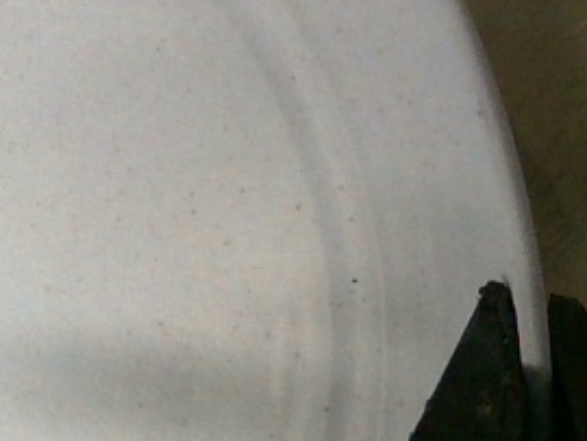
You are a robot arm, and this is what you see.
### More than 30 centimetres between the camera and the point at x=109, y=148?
no

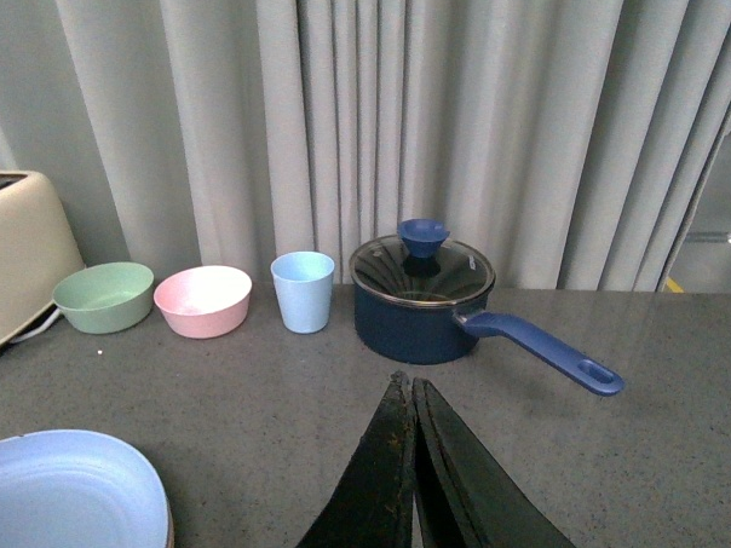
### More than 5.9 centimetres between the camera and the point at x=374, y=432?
yes

